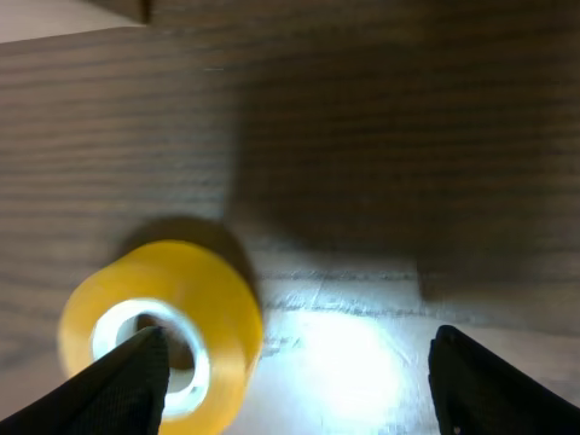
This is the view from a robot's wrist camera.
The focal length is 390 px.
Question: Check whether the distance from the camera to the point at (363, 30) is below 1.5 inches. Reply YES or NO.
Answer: NO

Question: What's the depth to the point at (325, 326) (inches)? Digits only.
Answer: 4.6

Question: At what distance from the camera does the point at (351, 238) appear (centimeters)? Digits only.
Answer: 10.9

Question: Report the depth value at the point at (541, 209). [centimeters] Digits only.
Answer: 9.8

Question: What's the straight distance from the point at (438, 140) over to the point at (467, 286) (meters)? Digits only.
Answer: 0.041

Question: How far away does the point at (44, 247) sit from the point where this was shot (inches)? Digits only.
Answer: 5.0

